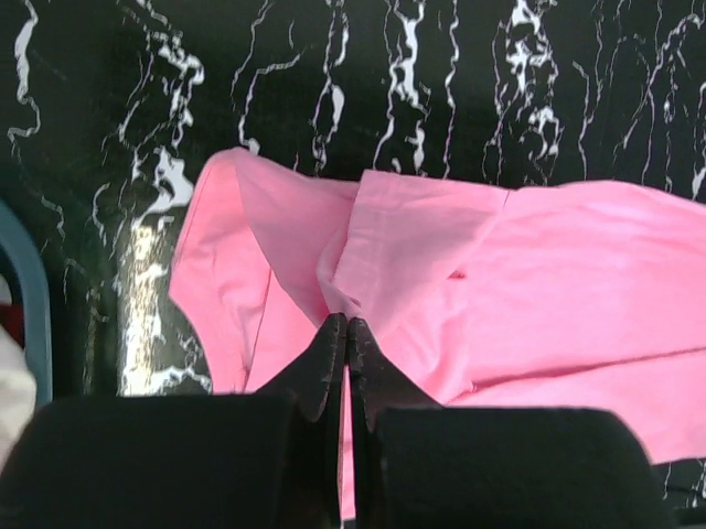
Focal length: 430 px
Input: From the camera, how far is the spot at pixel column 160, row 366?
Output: 307 millimeters.
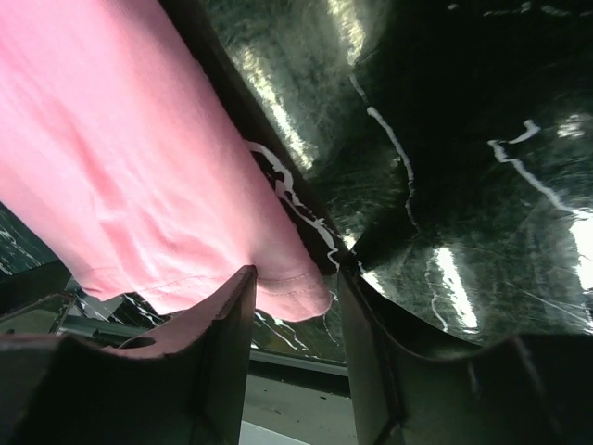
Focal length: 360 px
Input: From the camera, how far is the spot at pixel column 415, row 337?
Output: 75 millimeters.
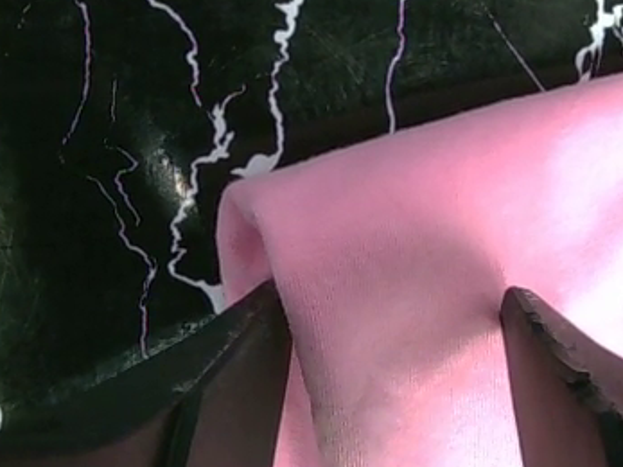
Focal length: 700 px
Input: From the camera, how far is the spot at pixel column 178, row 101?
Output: 143 millimeters.
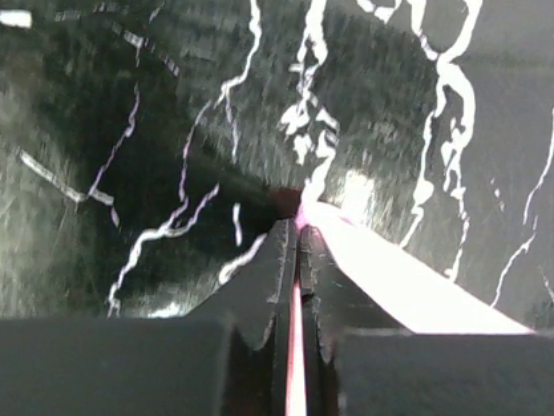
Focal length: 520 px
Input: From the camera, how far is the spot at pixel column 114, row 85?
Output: 124 millimeters.
